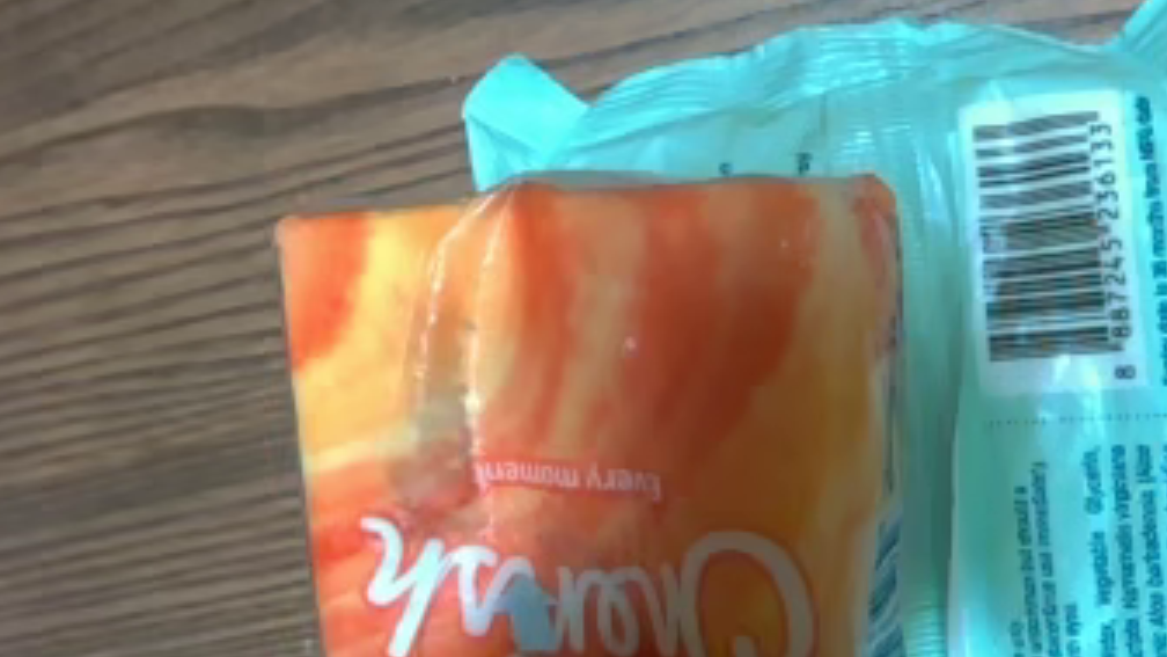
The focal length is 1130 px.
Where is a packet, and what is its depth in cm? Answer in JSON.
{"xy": [595, 359], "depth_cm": 8.7}
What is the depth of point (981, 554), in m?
0.112
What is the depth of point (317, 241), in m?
0.097
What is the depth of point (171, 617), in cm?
23.8
